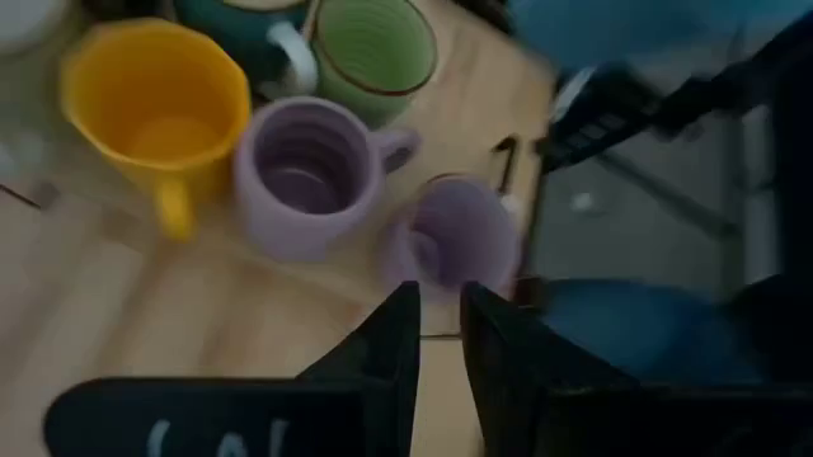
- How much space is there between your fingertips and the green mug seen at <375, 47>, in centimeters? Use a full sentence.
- The gap from the gripper tips to the green mug seen at <375, 47> is around 25.2 cm.
